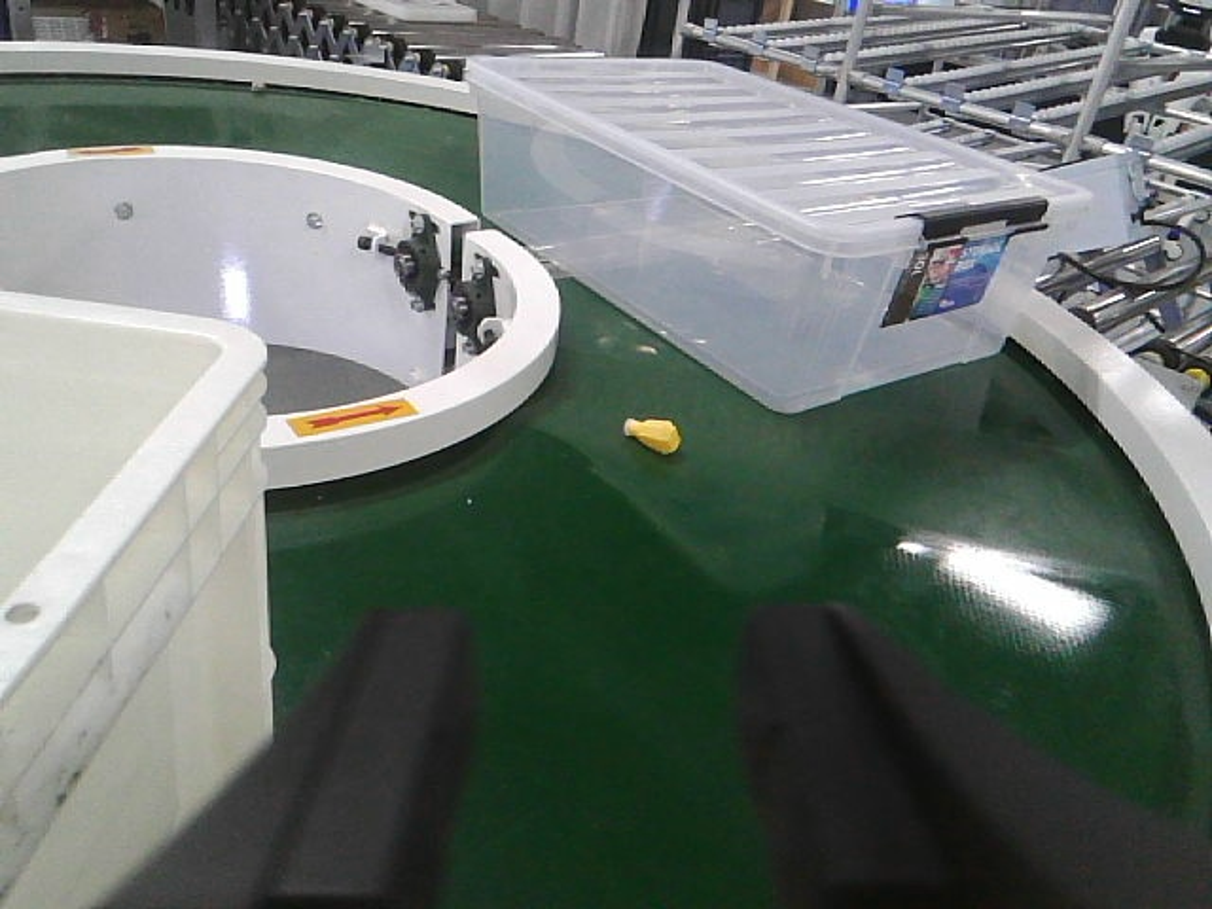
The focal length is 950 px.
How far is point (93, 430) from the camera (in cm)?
32.9
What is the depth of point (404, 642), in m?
0.107
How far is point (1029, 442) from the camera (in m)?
0.800
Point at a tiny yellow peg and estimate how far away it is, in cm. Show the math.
Position in the image: (654, 434)
Edge pixels: (629, 436), (678, 436)
Span in pixels = 678 - 629 = 49 px
Physical span: about 3.9 cm
Distance = focal length * physical span / span in pixels = 950 * 3.9 / 49 = 75.6 cm
